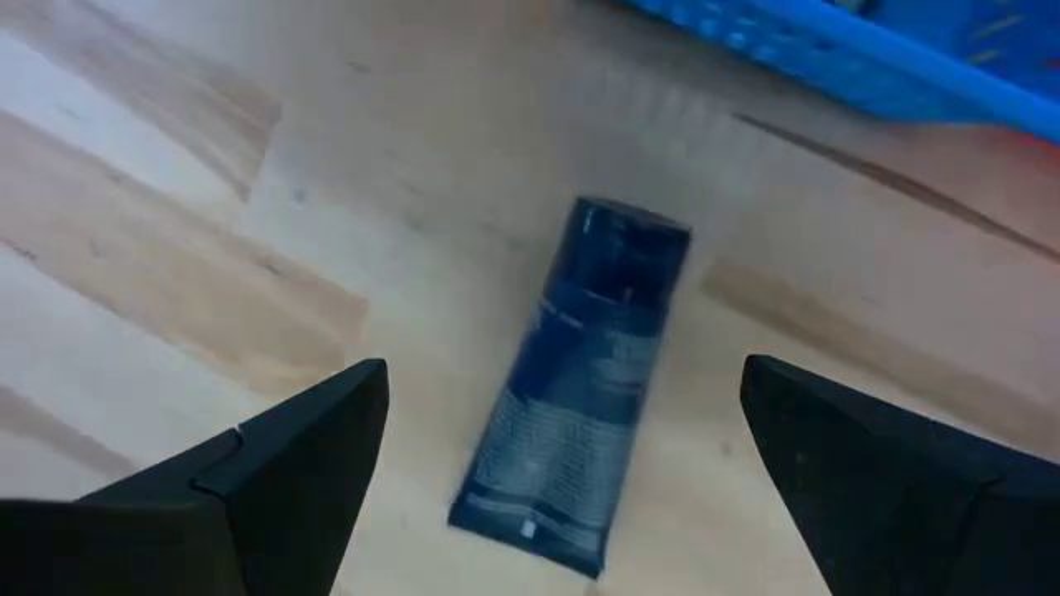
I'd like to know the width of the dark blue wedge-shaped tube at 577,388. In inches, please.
It measures about 1.3 inches.
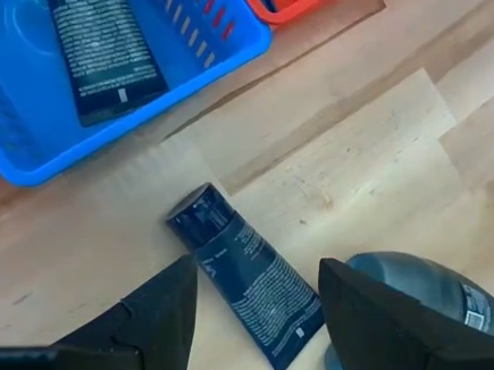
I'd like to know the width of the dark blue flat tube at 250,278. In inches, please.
It measures about 1.4 inches.
